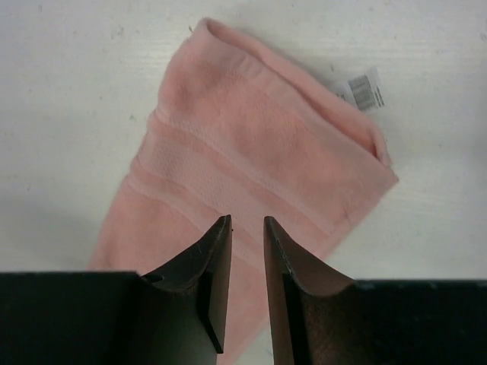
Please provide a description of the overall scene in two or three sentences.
A soft pink cloth lies on a pale, plain surface, with a small white tag bearing dark markings protruding from one edge. The two dark fingers of a gripper extend into view from the bottom of the image, above the cloth.

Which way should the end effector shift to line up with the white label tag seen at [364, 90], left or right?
right

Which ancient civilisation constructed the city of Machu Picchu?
The Inca civilisation

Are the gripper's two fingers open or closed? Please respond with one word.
Open

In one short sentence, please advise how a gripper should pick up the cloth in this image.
Pinch a raised fold or edge of the fabric gently between the fingers and lift it slowly.

